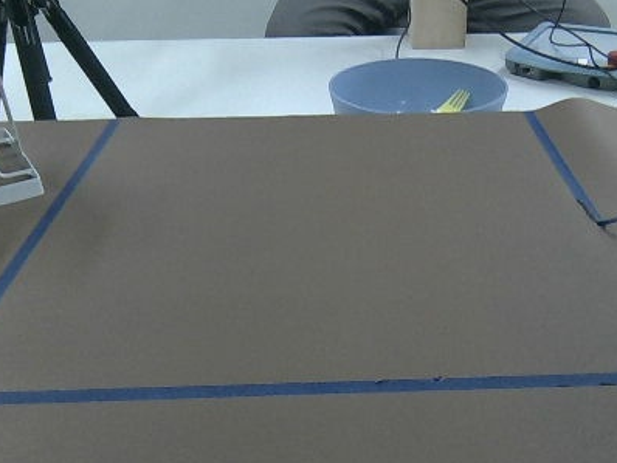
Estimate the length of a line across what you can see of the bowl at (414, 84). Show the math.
Real size ≈ 19.7 cm
Opposite edges: (329, 87), (504, 83)
Size in the image = sqrt((504 - 329)^2 + (87 - 83)^2) = 175 px
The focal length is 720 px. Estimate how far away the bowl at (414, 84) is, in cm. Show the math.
Distance = focal length * real size / size in the image = 720 * 19.7 / 175 = 81.1 cm
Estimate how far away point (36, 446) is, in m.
0.343
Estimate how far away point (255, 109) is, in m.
1.010
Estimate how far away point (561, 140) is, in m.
0.647
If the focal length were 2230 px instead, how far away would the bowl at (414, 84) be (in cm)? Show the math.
Distance = focal length * real size / size in the image = 2230 * 19.7 / 175 = 251.0 cm
